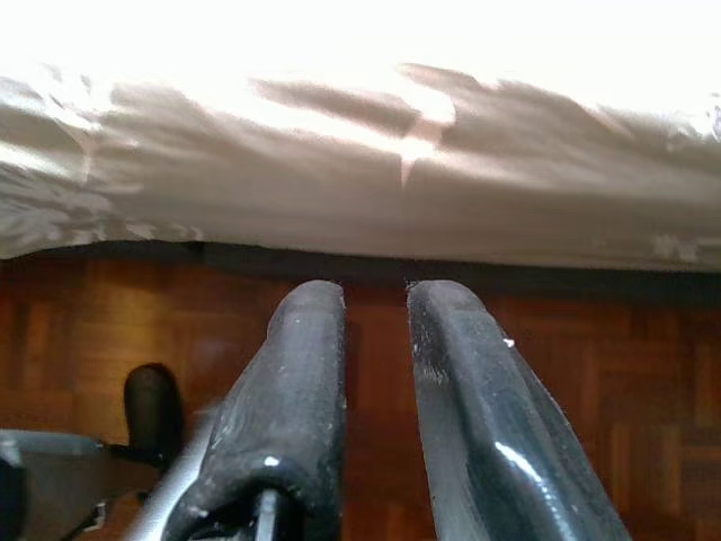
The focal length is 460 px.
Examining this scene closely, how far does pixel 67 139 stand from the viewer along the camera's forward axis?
0.866 ft

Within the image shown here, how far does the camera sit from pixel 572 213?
0.330 m

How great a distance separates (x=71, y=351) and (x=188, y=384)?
0.180 m

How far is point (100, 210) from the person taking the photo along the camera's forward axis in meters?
0.322

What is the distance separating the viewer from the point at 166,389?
0.649 m

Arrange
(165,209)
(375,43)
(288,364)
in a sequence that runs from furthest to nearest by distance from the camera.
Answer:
(165,209)
(375,43)
(288,364)

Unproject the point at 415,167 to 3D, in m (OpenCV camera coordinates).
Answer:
(0.034, -0.064, 0.288)

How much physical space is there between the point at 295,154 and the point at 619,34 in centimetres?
20.4

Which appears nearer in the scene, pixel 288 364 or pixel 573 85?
pixel 288 364

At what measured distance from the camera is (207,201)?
1.042ft

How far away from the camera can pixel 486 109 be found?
0.268 metres

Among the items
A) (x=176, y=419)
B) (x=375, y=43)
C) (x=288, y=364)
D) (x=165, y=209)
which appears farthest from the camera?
(x=176, y=419)

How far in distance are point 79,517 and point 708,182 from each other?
1.933ft

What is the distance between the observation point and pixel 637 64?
0.863ft

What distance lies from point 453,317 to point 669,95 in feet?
0.915

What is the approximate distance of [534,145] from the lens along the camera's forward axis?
0.282 metres

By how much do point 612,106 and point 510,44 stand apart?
0.073 metres

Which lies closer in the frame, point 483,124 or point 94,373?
point 483,124

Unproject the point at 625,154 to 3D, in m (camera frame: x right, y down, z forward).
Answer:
(0.170, -0.072, 0.288)

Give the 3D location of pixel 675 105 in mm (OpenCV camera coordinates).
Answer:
(190, -98, 270)

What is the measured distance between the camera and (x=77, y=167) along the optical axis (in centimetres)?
27.8

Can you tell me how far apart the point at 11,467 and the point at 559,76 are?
47.9 cm

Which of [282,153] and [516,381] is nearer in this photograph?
[516,381]
